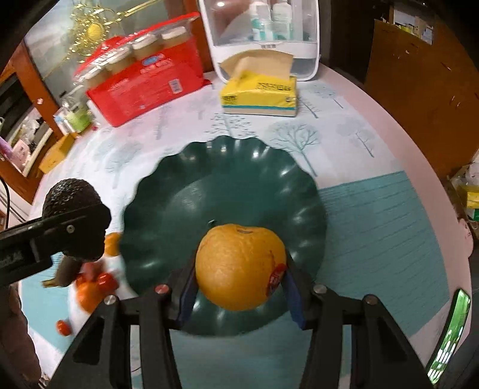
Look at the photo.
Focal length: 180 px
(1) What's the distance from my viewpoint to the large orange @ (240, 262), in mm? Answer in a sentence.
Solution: The estimated depth of the large orange @ (240, 262) from the camera is 83mm.
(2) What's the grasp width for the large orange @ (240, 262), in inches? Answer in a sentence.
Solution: Side to side, the width of the large orange @ (240, 262) is about 1.8in.
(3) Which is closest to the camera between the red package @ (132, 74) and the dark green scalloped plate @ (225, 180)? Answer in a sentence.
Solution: The red package @ (132, 74) and the dark green scalloped plate @ (225, 180) differ in depth, and the closer of them is the dark green scalloped plate.
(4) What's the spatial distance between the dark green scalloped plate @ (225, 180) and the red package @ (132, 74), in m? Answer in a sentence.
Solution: The vector from the dark green scalloped plate @ (225, 180) to the red package @ (132, 74) has a length of 0.346m.
